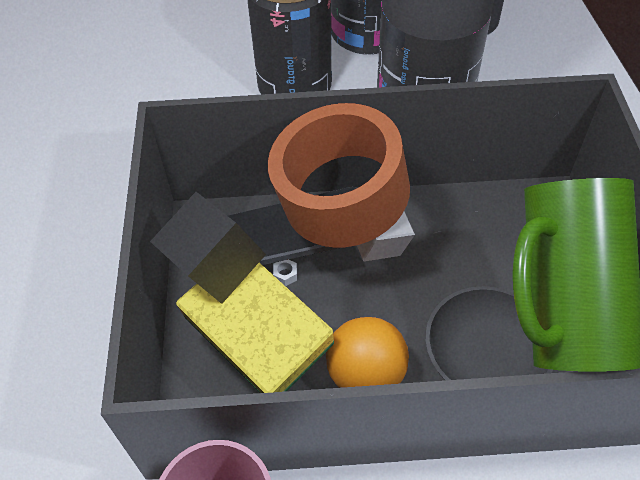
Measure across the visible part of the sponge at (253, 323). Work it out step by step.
True span ≈ 6.4 cm
Opposite edges: (222, 355), (288, 289)
Span in pixels = sqrt((288 - 222)^2 + (355 - 289)^2) = 93 px
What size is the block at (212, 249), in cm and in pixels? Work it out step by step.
True span ≈ 6.5 cm
Opposite edges: (174, 215), (244, 278)
Span in pixels = sqrt((244 - 174)^2 + (278 - 215)^2) = 94 px
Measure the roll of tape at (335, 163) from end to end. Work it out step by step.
True span ≈ 10.9 cm
Opposite edges: (324, 106), (352, 245)
Span in pixels = sqrt((352 - 324)^2 + (245 - 106)^2) = 142 px
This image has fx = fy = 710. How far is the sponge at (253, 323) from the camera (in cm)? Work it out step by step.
Distance from the camera = focal length * true span / span in pixels = 710 * 6.4 / 93 = 48.9 cm
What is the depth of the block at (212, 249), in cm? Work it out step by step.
Distance from the camera = focal length * true span / span in pixels = 710 * 6.5 / 94 = 49.1 cm
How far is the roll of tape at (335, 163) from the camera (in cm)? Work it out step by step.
Distance from the camera = focal length * true span / span in pixels = 710 * 10.9 / 142 = 54.5 cm
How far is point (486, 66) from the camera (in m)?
0.76
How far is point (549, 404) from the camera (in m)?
0.44
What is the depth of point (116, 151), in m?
0.70
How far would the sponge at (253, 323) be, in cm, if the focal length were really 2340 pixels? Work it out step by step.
Distance from the camera = focal length * true span / span in pixels = 2340 * 6.4 / 93 = 161.0 cm
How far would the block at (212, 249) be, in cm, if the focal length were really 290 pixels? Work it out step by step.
Distance from the camera = focal length * true span / span in pixels = 290 * 6.5 / 94 = 20.1 cm
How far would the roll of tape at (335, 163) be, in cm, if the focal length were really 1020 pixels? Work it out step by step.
Distance from the camera = focal length * true span / span in pixels = 1020 * 10.9 / 142 = 78.3 cm
